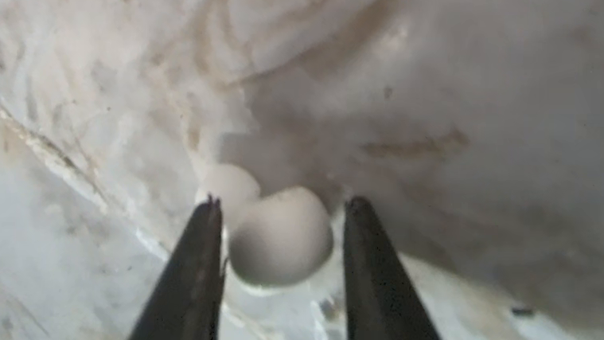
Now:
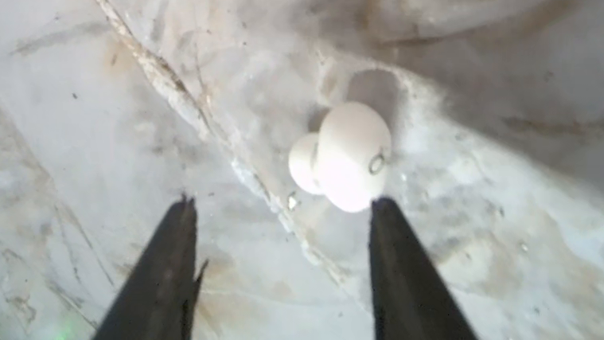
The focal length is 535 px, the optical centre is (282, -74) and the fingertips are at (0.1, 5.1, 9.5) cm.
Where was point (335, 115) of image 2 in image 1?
[208, 169]
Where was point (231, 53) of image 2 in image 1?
[101, 121]
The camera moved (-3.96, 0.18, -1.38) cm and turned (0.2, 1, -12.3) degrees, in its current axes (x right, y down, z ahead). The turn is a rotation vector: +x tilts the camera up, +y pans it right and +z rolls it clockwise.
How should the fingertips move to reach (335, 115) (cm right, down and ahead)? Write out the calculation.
Match in image 1: (208, 169)
Lens distortion: small
With the camera's turn undone = (208, 169) rotated by (-0.2, -1, 12.3) degrees = (148, 150)
Shift in x = 148 - 335 = -187 px
Pixels from centre = 148 - 282 = -134 px
Depth = (focal length * move right - pixels from centre * move ahead) / shift = (535 * (-3.96) - (-134) * (-1.38)) / (-187) = (-2118.6 - 184.92) / (-187) = -2303.52 / (-187) = 12.3 cm
Right of the camera: about 1.2 cm
Down from the camera: about 4.1 cm
From the fingertips = (right, down, depth) - fingertips = (1.2, 4.1, 12.3) - (0.1, 5.1, 9.5) = (1.1, -1.0, 2.8) cm
Between the fingers? no
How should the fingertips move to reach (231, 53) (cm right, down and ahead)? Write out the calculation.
Match in image 1: (101, 121)
Lens distortion: small
With the camera's turn undone = (101, 121) rotated by (-0.2, -1, 12.3) degrees = (52, 80)
Shift in x = 52 - 231 = -179 px
Pixels from centre = 52 - 282 = -230 px
Depth = (focal length * move right - pixels from centre * move ahead) / shift = (535 * (-3.96) - (-230) * (-1.38)) / (-179) = (-2118.6 - 317.4) / (-179) = -2436 / (-179) = 13.6 cm
Right of the camera: about -1.3 cm
Down from the camera: about 3.0 cm
From the fingertips = (right, down, depth) - fingertips = (-1.3, 3.0, 13.6) - (0.1, 5.1, 9.5) = (-1.4, -2.1, 4.1) cm
Between the fingers? no
